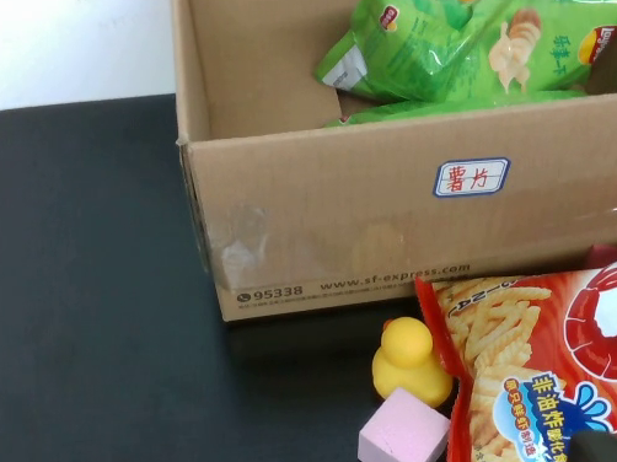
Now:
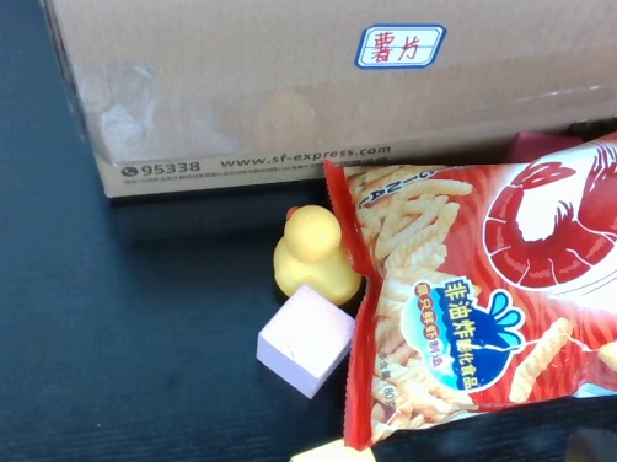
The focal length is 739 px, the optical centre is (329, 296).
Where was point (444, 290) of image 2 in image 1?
[531, 384]
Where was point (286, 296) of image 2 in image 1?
[383, 399]
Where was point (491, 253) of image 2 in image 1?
[573, 349]
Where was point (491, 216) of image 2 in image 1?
[570, 316]
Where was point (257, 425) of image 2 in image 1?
out of view
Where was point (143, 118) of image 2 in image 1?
[257, 251]
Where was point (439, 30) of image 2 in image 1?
[504, 161]
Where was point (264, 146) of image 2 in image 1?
[358, 269]
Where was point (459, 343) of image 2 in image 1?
[549, 433]
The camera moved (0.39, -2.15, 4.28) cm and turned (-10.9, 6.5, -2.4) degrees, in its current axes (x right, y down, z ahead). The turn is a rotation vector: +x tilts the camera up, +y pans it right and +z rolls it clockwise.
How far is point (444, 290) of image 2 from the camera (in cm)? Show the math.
In image 1: (531, 384)
Lens distortion: small
With the camera's turn undone = (531, 384) rotated by (10.9, -6.5, 2.4) degrees = (441, 249)
Parallax in y = 249 − 290 = -41 px
Pixels from centre = 249 − 296 = -47 px
Depth = (focal length × move down − pixels from centre × move ahead) / parallax = (739 × (-2.15) − (-47) × 4.28) / (-41) = (-1588.85 − (-201.16)) / (-41) = -1387.69 / (-41) = 33.8 cm
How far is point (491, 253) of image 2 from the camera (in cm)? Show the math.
In image 1: (573, 349)
Lens distortion: small
With the camera's turn undone = (573, 349) rotated by (10.9, -6.5, 2.4) degrees = (484, 217)
Parallax in y = 217 − 253 = -36 px
Pixels from centre = 217 − 296 = -79 px
Depth = (focal length × move down − pixels from centre × move ahead) / parallax = (739 × (-2.15) − (-79) × 4.28) / (-36) = (-1588.85 − (-338.12)) / (-36) = -1250.73 / (-36) = 34.7 cm
